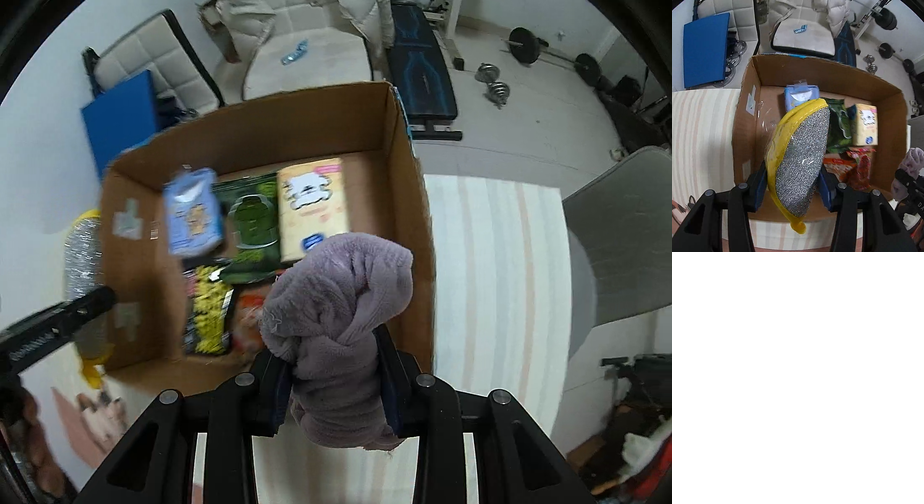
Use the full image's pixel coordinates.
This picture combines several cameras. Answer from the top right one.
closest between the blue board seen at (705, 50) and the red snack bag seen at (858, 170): The red snack bag.
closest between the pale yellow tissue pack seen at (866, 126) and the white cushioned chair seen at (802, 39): The pale yellow tissue pack.
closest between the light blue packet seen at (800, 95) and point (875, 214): Point (875, 214).
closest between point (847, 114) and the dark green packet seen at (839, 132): The dark green packet seen at (839, 132).
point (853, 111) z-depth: 24.5 centimeters.
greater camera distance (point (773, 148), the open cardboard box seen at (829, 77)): The open cardboard box seen at (829, 77).
